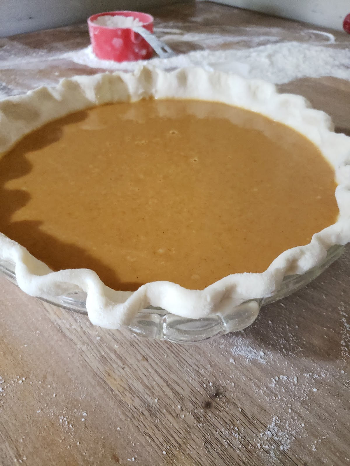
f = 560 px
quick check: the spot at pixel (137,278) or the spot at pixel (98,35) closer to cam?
The spot at pixel (137,278)
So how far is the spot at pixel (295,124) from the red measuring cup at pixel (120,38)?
294 mm
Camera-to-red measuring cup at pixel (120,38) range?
731 mm
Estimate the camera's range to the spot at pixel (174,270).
442 mm
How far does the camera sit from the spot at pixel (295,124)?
563 mm
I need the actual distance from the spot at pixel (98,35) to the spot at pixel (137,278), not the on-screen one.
428 mm
